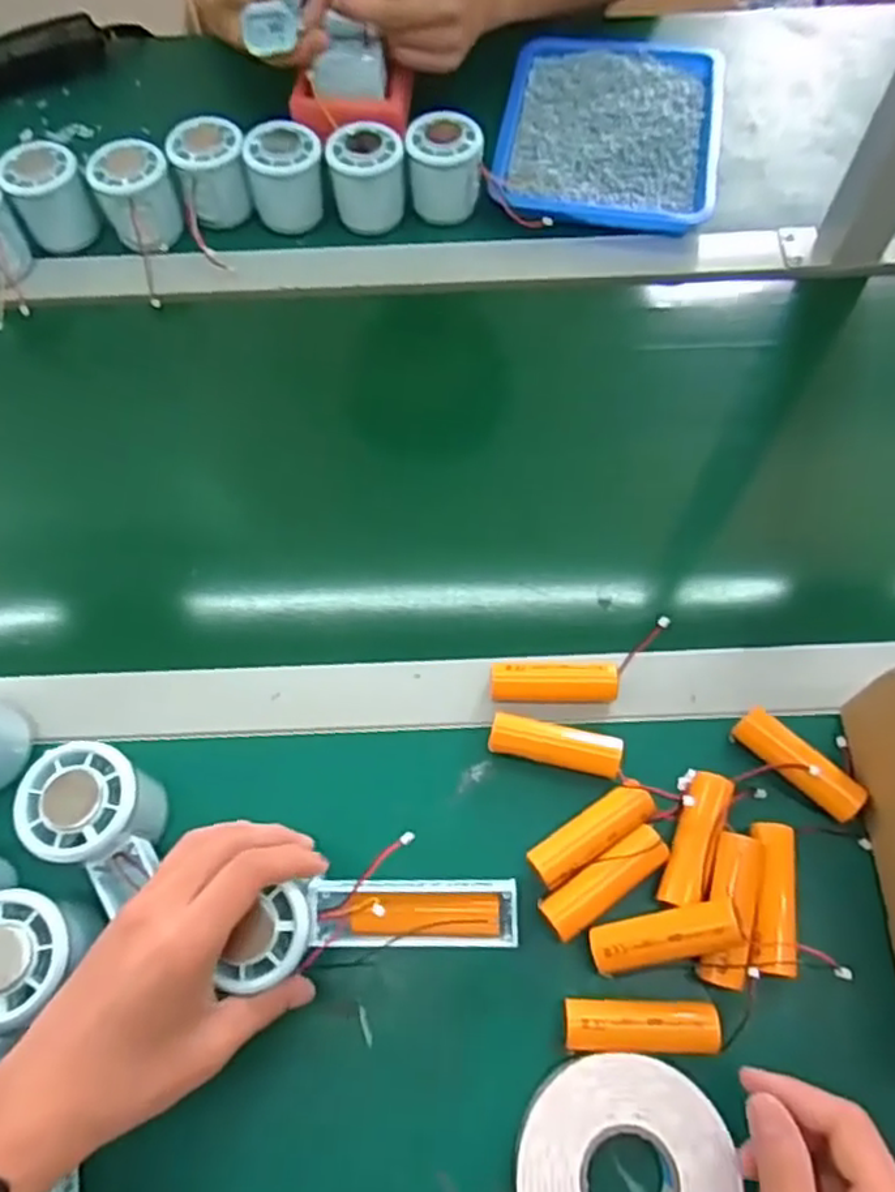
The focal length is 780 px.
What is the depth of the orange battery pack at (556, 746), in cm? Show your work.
Edge pixels: (490, 731), (622, 760)
True size ≈ 7.4 cm
Size in pixels = √((622 − 490)² + (760 − 731)²) = 135 px
Depth = focal length × true size ÷ size in pixels = 780 × 7.4 ÷ 135 = 42.8 cm
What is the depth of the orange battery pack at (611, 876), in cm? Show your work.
Edge pixels: (549, 925), (663, 840)
True size ≈ 7.3 cm
Size in pixels = √((663 − 549)² + (925 − 840)²) = 142 px
Depth = focal length × true size ÷ size in pixels = 780 × 7.3 ÷ 142 = 40.1 cm
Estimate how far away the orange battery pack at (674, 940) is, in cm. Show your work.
Edge pixels: (591, 955), (738, 921)
True size ≈ 7.3 cm
Size in pixels = √((738 − 591)² + (955 − 921)²) = 151 px
Depth = focal length × true size ÷ size in pixels = 780 × 7.3 ÷ 151 = 37.7 cm
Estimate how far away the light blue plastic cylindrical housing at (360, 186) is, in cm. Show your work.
Edge pixels: (365, 121), (365, 236)
True size ≈ 8.9 cm
Size in pixels = 236 − 121 = 115 px
Depth = focal length × true size ÷ size in pixels = 780 × 8.9 ÷ 115 = 60.4 cm
